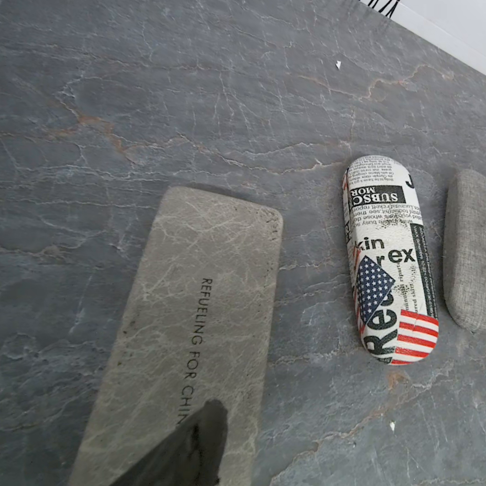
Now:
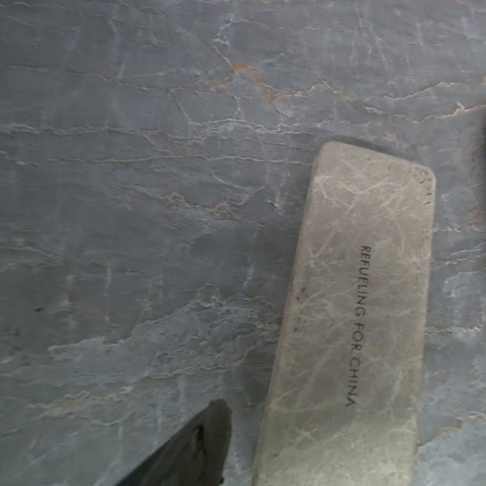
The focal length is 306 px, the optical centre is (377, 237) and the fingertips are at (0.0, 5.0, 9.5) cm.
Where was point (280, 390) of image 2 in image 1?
[94, 428]
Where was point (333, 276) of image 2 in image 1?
[168, 308]
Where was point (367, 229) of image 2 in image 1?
[209, 263]
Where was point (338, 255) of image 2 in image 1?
[175, 288]
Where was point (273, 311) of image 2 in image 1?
[105, 356]
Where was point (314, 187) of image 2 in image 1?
[154, 226]
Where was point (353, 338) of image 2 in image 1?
[187, 366]
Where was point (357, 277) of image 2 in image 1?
[196, 307]
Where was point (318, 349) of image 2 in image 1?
[145, 381]
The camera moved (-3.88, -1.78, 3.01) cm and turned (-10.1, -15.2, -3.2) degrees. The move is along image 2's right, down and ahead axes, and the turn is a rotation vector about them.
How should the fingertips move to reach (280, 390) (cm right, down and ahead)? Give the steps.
In image 1: (94, 428)
Lens distortion: small
Without the rotation = (94, 428) rotated by (10.1, 15.2, 3.2) degrees = (225, 325)
Parallax in y = 325 − 390 = -65 px
Pixels from centre = 325 − 237 = 88 px
Depth = (focal length × move down − pixels from centre × move ahead) / parallax = (306 × (-1.78) − 88 × 3.01) / (-65) = (-544.68 − 264.88) / (-65) = -809.56 / (-65) = 12.5 cm
Right of the camera ≈ -3.9 cm
Down from the camera ≈ 5.8 cm
Offset = (right, down, depth) − fingertips = (-3.9, 5.8, 12.5) − (0.0, 5.0, 9.5) = (-3.9, 0.8, 3.0) cm
Is that point where the fingertips would close? no
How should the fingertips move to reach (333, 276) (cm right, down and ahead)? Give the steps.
In image 1: (168, 308)
Lens distortion: small
Without the rotation = (168, 308) rotated by (10.1, 15.2, 3.2) degrees = (272, 239)
Parallax in x = 272 − 333 = -61 px
Pixels from centre = 272 − 377 = -105 px
Depth = (focal length × move right − pixels from centre × move ahead) / parallax = (306 × (-3.88) − (-105) × 3.01) / (-61) = (-1187.28 − (-316.05)) / (-61) = -871.23 / (-61) = 14.3 cm
Right of the camera = (x − centre x) × depth / focal length = (333 − 377) × 14.3 / 306 = -2.1 cm
Down from the camera = (y − centre y) × depth / focal length = (276 − 237) × 14.3 / 306 = 1.8 cm
Offset = (right, down, depth) − fingertips = (-2.1, 1.8, 14.3) − (0.0, 5.0, 9.5) = (-2.1, -3.2, 4.8) cm
Is that point where the fingertips would close? no
